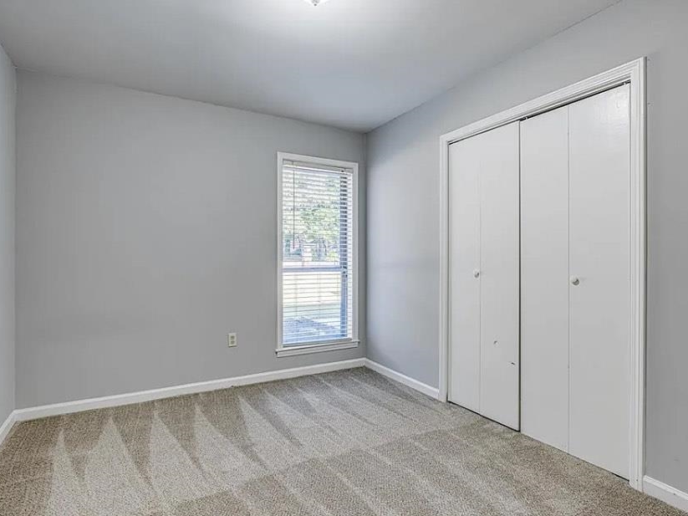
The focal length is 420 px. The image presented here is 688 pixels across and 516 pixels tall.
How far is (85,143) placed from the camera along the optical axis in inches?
120

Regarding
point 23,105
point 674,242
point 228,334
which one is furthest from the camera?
point 228,334

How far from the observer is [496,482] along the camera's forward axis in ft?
7.02

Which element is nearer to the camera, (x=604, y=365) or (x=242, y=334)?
(x=604, y=365)

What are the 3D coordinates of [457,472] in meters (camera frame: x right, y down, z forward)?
(0.59, 1.13, 2.23)

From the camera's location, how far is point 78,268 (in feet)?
9.90

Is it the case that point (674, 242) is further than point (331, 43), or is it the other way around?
point (331, 43)

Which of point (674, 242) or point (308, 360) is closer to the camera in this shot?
point (674, 242)

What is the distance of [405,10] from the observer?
225cm

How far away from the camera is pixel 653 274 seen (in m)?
2.07

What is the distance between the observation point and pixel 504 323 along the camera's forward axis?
2889 mm

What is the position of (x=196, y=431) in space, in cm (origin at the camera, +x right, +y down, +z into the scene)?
(-96, 113, 268)

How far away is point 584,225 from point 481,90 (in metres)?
1.24

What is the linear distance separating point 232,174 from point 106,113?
3.44 feet

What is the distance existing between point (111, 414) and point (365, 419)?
1.83m

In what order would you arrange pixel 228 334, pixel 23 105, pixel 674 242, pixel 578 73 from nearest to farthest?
pixel 674 242, pixel 578 73, pixel 23 105, pixel 228 334

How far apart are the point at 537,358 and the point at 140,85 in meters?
3.40

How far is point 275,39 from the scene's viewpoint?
2.51 m

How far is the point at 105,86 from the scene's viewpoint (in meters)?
3.11

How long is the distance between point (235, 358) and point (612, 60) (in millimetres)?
3333

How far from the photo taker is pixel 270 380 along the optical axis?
3.80 m

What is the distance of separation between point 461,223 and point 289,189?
1627 mm

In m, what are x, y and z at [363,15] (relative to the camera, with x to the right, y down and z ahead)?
(0.10, -1.32, 2.29)
